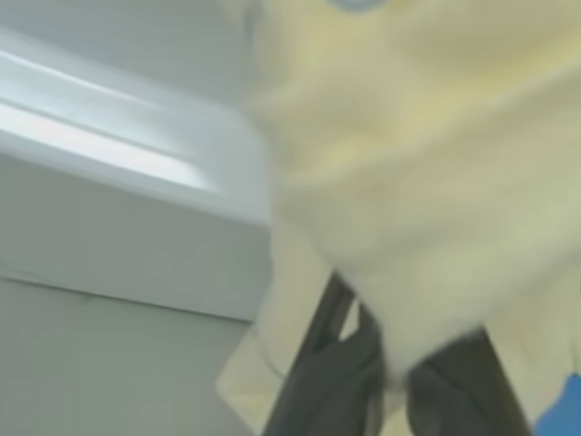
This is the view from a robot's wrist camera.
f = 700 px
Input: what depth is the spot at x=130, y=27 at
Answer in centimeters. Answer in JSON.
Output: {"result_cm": 12}
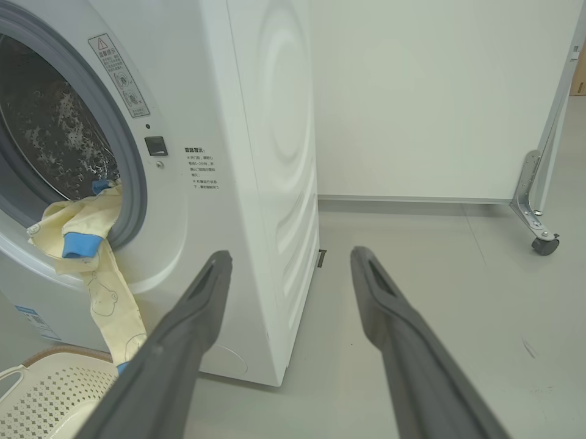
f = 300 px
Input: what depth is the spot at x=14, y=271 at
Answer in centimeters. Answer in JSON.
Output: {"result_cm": 53}
